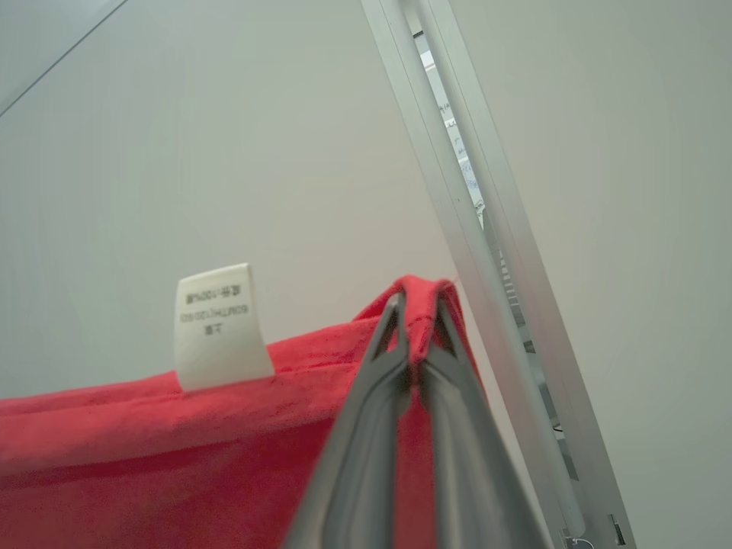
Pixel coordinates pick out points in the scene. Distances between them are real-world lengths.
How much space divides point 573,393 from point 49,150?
67.9 cm

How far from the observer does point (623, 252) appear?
0.300m

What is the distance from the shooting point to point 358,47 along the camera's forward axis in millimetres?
362

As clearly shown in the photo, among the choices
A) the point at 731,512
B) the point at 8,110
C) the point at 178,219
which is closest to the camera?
the point at 731,512

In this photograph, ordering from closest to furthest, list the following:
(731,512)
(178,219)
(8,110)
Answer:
(731,512), (178,219), (8,110)

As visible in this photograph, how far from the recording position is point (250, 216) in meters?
0.420

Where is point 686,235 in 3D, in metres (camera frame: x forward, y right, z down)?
(0.283, 0.265, -0.032)

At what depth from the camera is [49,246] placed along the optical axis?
0.524 m

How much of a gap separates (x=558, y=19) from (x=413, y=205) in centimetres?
19.8

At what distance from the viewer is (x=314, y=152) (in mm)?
387

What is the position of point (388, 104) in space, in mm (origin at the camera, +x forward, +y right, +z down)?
(358, 22, -163)

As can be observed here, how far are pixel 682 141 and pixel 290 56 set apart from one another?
1.205 feet

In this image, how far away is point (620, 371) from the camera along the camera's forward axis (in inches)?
12.35

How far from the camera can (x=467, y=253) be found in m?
0.341

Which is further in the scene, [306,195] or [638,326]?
[306,195]

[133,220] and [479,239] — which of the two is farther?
[133,220]

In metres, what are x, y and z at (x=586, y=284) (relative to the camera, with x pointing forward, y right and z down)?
(0.313, 0.194, 0.009)

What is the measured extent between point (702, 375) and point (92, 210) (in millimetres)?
682

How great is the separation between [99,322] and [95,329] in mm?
13

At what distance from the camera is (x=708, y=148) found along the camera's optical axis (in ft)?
0.882

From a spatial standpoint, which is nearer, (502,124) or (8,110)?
(502,124)

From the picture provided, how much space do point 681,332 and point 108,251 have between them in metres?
0.626

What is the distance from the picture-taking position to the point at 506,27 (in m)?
0.309
